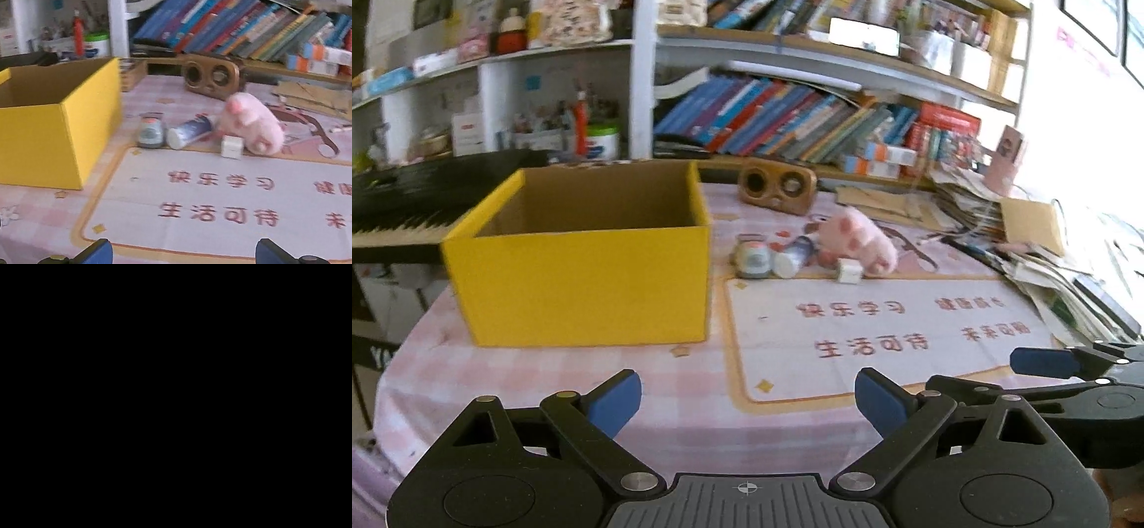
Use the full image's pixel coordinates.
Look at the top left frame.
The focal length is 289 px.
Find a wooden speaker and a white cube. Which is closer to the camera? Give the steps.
Wooden speaker: pixel (212, 77), depth ≈ 57.7 cm
White cube: pixel (230, 147), depth ≈ 40.4 cm
Compare the depths: 40.4 < 57.7
Answer: white cube
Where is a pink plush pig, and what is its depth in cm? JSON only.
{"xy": [251, 123], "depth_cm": 39.7}
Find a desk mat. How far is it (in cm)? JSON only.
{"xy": [270, 207], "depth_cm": 33.0}
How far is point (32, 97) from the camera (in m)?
0.50
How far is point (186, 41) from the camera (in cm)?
76.6
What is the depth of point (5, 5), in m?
0.94
